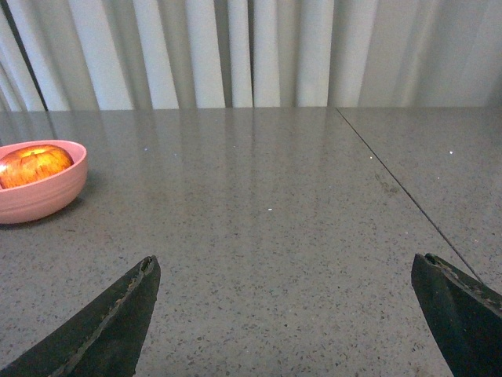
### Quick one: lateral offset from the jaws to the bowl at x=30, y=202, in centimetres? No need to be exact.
left by 23

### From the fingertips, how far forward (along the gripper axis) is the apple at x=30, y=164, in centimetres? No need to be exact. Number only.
22

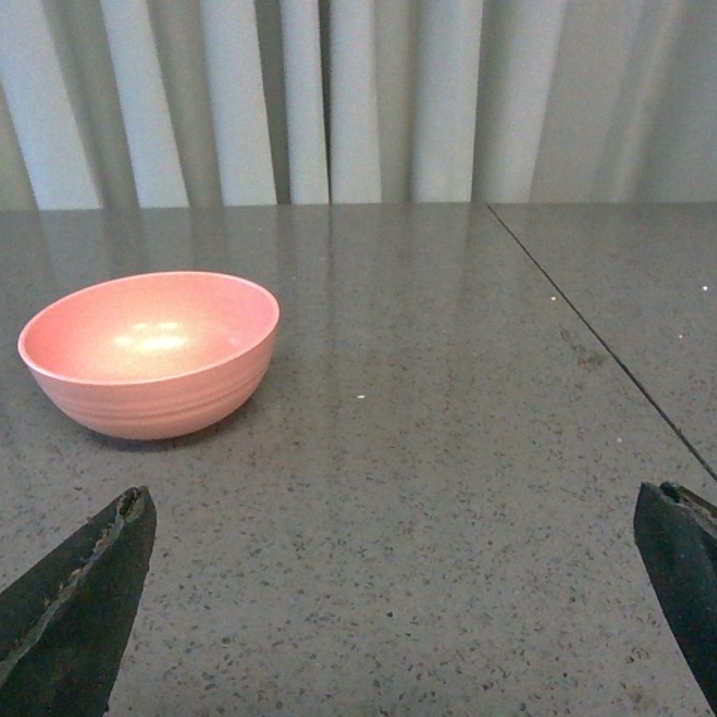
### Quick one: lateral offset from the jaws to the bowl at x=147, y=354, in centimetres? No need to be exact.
left by 13

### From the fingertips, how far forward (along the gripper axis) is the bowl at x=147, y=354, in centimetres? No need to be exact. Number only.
26

